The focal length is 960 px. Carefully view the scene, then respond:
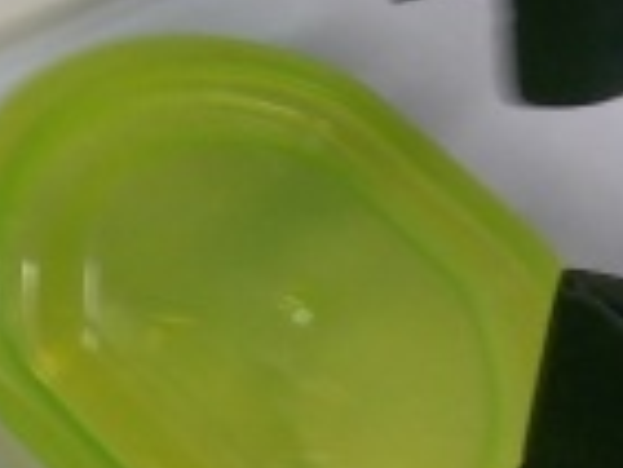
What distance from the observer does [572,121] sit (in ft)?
1.117

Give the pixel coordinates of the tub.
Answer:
[231, 359]

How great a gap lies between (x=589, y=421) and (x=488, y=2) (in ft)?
0.935

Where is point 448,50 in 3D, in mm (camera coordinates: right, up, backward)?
(41, 59, -331)

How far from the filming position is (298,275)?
0.153 meters

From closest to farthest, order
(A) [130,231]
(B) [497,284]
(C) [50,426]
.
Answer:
(C) [50,426] → (A) [130,231] → (B) [497,284]

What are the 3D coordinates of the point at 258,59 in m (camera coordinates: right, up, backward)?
(-0.009, 0.029, -0.162)

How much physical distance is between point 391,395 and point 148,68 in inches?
2.45

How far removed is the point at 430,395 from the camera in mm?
148

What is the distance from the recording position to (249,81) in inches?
6.30

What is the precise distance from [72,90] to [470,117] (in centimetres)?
19.0

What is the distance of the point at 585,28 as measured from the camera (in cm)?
14.9

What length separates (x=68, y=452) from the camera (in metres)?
0.112

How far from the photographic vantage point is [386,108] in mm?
170

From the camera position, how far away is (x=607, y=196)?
321mm

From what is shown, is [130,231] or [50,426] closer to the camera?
[50,426]

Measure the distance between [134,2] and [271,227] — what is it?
132 mm

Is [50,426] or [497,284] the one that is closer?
[50,426]
